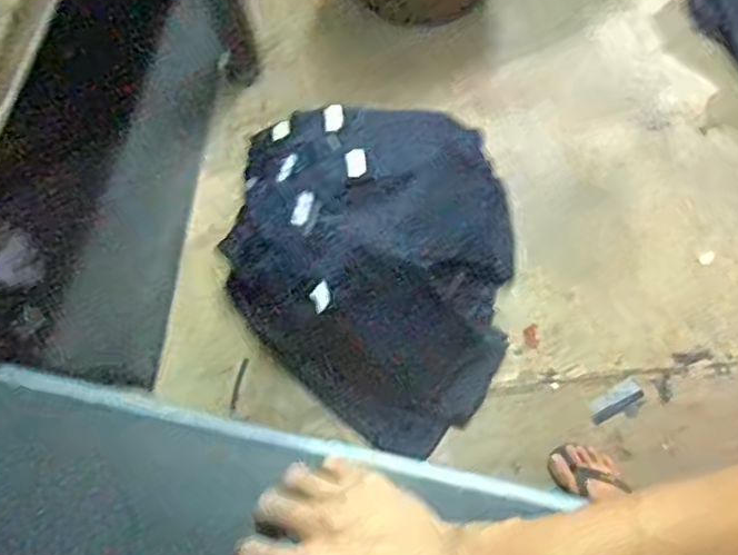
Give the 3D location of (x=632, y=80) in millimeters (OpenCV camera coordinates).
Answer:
(613, -456, 1638)

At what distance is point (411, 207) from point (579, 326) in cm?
43.7

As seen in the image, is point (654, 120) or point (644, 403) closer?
point (644, 403)

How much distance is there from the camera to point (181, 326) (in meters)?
1.474

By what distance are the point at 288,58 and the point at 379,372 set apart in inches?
31.10

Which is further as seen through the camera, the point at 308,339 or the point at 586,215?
the point at 586,215

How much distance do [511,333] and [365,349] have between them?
0.312 m

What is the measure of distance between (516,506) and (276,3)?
56.93 inches

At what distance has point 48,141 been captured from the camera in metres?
1.331

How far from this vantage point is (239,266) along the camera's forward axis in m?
1.337

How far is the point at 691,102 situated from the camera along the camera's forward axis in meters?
1.643

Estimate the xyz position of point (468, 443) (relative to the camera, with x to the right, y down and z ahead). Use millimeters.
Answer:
(194, 322, 1390)

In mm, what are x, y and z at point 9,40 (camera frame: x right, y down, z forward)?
(-366, -241, 726)

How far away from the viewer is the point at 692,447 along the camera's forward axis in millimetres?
1411

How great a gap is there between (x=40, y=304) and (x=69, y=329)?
68 millimetres

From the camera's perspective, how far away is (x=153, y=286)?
1.462 metres

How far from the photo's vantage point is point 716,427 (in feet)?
4.651

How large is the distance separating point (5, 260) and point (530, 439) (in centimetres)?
102.2

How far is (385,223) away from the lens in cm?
135.5

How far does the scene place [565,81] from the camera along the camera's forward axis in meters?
1.635
